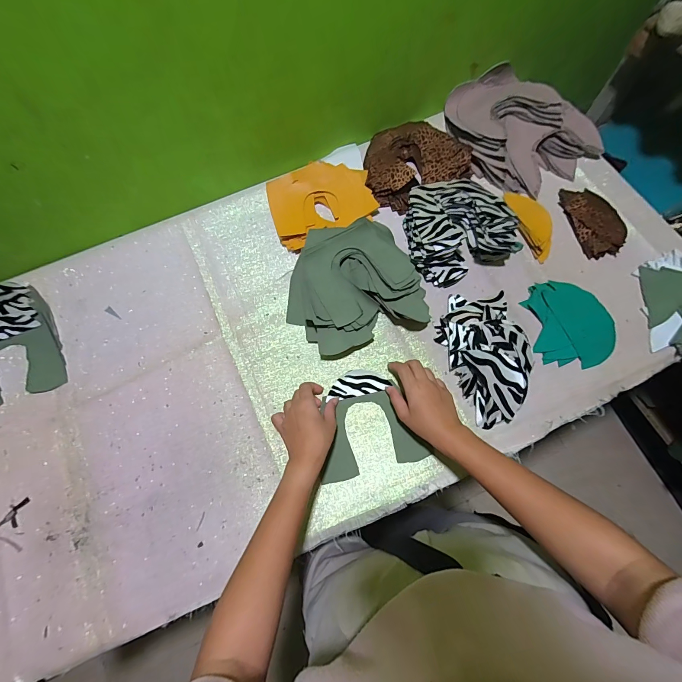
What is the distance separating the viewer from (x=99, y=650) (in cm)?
41.5

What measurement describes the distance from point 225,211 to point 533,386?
0.60 meters

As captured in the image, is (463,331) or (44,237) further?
(44,237)

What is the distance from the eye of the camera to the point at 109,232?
62.1cm

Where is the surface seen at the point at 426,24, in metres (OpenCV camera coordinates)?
(0.136, -0.505, 0.536)

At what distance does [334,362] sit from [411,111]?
52.9cm

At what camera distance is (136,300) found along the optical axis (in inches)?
22.90

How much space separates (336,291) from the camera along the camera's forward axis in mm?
527

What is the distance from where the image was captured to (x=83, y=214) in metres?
0.57

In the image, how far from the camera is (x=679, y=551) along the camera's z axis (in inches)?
39.41

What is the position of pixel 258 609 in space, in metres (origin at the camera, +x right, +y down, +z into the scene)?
(-0.075, 0.244, 0.305)

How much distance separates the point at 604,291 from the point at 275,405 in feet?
1.82

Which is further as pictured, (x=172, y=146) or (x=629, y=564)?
(x=172, y=146)

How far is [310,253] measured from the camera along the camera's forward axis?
529mm

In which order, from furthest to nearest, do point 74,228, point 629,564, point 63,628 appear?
1. point 74,228
2. point 63,628
3. point 629,564

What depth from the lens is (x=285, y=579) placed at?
0.33 meters

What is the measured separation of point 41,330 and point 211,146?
41.9 cm

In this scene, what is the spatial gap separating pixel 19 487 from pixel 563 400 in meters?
0.80

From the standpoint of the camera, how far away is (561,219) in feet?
1.94

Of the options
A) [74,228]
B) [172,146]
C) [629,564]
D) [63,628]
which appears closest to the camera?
[629,564]

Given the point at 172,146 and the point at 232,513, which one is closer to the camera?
the point at 232,513

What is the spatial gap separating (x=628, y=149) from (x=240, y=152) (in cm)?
88.9

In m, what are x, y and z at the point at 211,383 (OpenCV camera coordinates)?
(-0.202, 0.067, 0.527)
